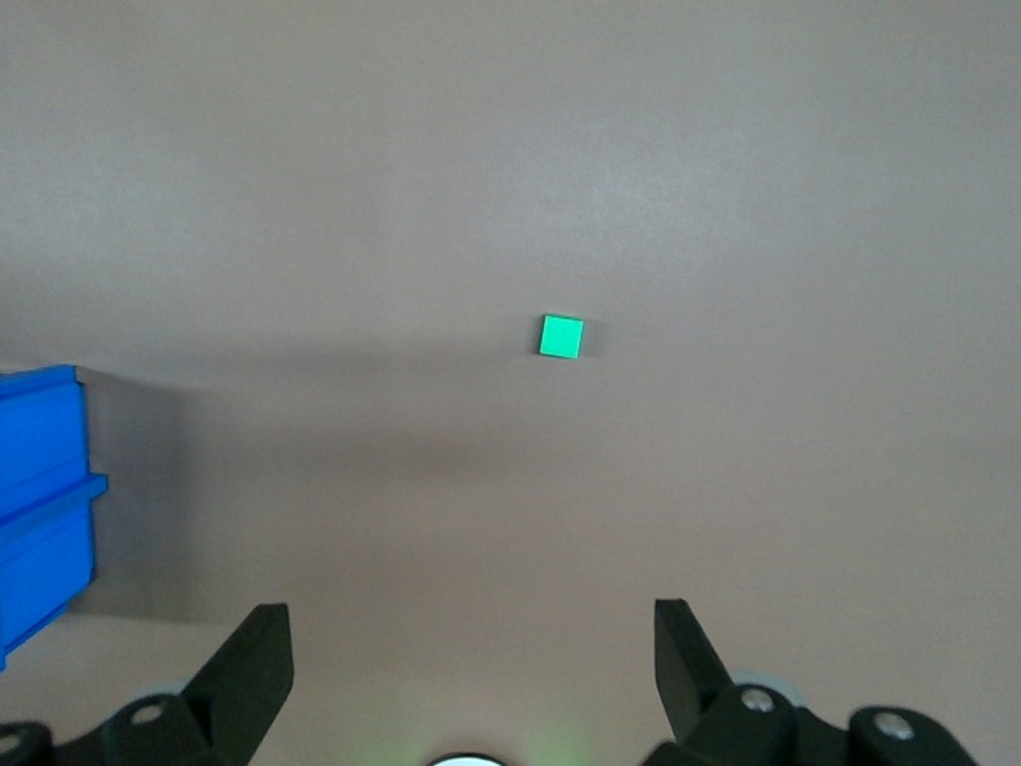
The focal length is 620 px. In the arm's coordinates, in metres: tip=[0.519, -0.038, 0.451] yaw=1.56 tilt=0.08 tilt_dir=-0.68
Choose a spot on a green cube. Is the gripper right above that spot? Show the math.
Green cube: pixel (560, 337)
Spot straight below the gripper: (522, 362)
Gap right in the picture: about 0.037 m
Gap up in the picture: about 0.028 m
Picture right, in the arm's axes = (cos(yaw), sin(yaw)) = (cos(1.56), sin(1.56)) = (0.011, 1.000)
Picture up, in the arm's axes = (-sin(yaw), cos(yaw)) = (-1.000, 0.011)
Move = gap right * picture right + gap up * picture up = 0.037 * (0.011, 1.000) + 0.028 * (-1.000, 0.011) = (-0.028, 0.037) m
Target = tip + move = (0.519, -0.038) + (-0.028, 0.037) = (0.491, -0.001) m
Length of the move = sqrt((-0.028)^2 + 0.037^2) = 0.046 m
Lined up (within 0.02 m)? 0.046 >= 0.02, so no
